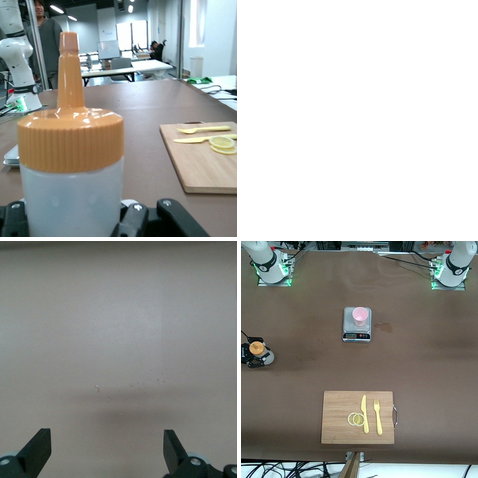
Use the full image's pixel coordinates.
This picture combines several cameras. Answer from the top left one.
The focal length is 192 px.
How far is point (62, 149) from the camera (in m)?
0.077
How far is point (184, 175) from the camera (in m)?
0.401
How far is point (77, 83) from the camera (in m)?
0.096
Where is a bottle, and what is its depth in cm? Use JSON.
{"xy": [70, 163], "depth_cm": 7.8}
